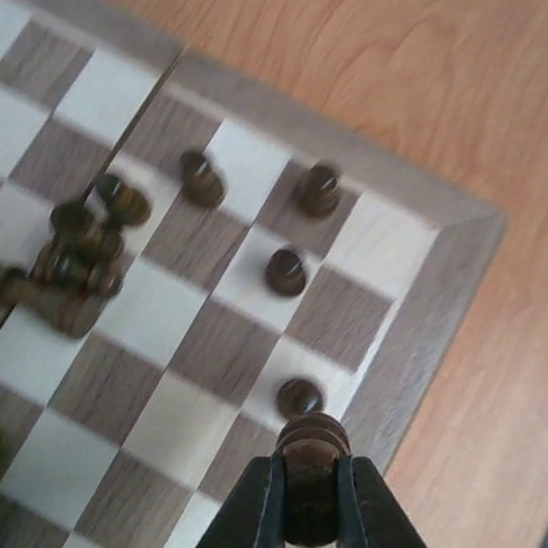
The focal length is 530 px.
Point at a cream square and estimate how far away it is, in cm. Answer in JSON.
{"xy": [183, 425], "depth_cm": 18.4}
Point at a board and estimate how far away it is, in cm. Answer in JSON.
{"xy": [134, 421], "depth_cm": 18.3}
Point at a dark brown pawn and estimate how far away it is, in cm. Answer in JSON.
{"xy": [203, 191], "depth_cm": 18.4}
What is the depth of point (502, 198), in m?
0.23
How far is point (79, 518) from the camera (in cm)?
17.7
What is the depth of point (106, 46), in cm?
20.5
